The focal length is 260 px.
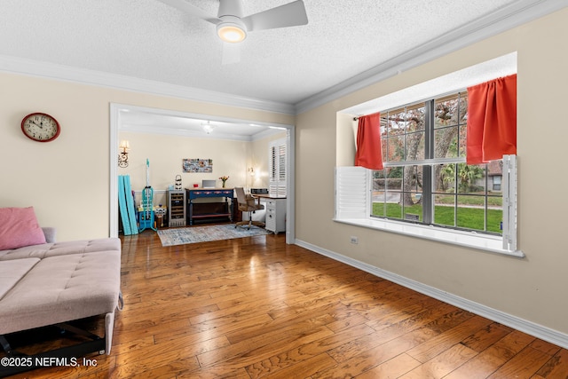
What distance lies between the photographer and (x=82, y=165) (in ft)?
10.6

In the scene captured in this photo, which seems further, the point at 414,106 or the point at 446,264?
the point at 414,106

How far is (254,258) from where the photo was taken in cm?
390

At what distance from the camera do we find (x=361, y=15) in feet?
6.98

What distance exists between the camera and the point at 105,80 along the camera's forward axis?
3289 millimetres

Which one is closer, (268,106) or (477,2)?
(477,2)

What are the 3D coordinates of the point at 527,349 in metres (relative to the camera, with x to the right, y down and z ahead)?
(1.66, 1.09, 1.79)

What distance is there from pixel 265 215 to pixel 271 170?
4.40 feet

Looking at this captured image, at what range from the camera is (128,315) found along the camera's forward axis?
223cm

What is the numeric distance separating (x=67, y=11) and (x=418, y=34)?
297 cm

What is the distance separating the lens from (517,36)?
205 cm

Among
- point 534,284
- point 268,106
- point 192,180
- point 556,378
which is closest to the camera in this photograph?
point 556,378

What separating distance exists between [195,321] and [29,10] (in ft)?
9.20

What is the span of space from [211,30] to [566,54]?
8.88 ft

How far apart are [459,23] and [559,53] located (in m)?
0.76

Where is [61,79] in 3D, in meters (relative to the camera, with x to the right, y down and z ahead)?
(-2.62, -1.30, 3.10)

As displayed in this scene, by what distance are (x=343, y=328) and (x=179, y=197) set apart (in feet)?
18.8

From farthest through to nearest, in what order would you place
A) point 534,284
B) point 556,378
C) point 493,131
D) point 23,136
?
point 23,136 > point 493,131 > point 534,284 > point 556,378

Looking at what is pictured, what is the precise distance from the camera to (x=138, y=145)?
21.5ft

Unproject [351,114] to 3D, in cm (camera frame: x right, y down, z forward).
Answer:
(100, -112, 393)

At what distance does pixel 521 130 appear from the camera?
204 centimetres

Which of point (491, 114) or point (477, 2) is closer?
point (477, 2)

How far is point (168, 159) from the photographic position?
22.7 ft
